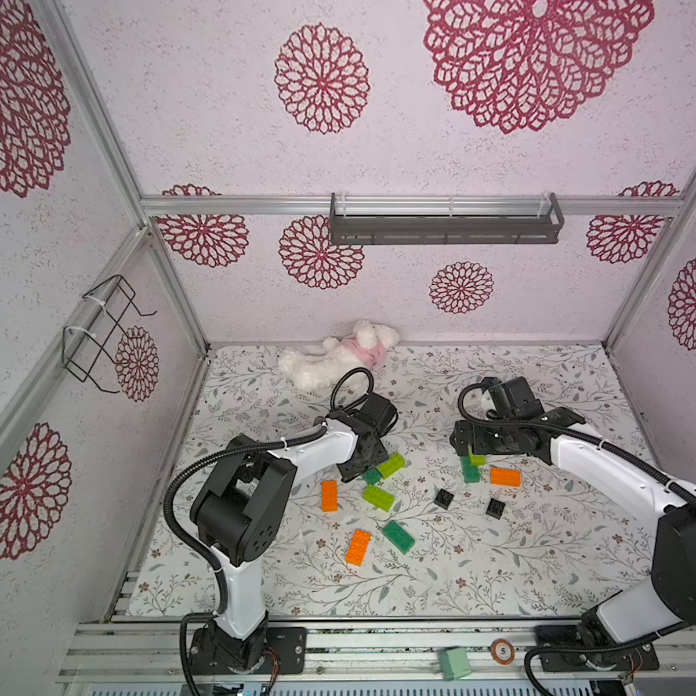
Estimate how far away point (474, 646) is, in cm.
77.1
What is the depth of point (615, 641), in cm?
63.3
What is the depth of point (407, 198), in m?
0.936
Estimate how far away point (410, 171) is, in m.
0.907
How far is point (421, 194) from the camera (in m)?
0.944
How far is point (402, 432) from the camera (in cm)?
105.0
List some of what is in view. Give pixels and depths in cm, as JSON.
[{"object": "dark green lego brick", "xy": [471, 471], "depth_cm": 96.7}, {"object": "dark green lego brick", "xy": [398, 537], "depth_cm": 87.1}, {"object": "orange lego brick", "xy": [356, 553], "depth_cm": 85.1}, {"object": "orange lego brick", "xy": [500, 477], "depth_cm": 95.9}]
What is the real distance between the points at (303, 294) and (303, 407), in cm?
30.1
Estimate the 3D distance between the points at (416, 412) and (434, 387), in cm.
10.1
